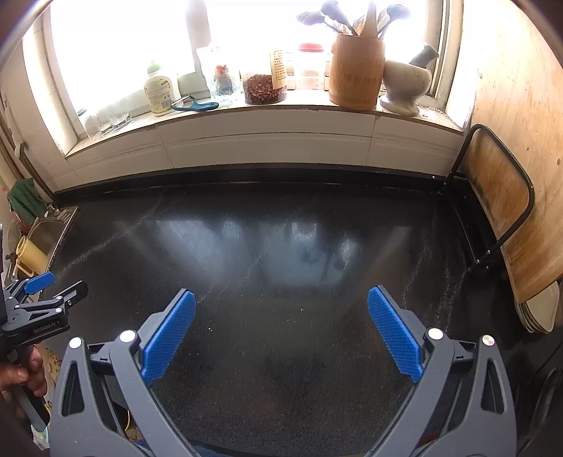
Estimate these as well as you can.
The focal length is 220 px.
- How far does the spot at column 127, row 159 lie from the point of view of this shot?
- 43 cm
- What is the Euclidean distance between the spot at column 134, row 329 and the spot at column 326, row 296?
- 33 cm
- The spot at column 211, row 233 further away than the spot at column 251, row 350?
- yes
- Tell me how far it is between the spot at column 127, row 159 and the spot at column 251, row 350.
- 52 cm
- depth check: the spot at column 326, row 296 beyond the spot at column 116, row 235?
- no
